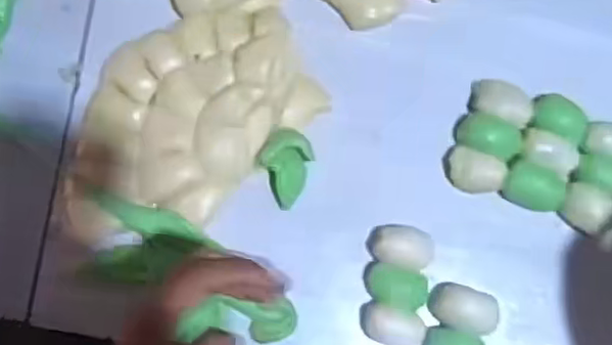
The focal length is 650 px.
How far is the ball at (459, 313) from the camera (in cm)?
47.2
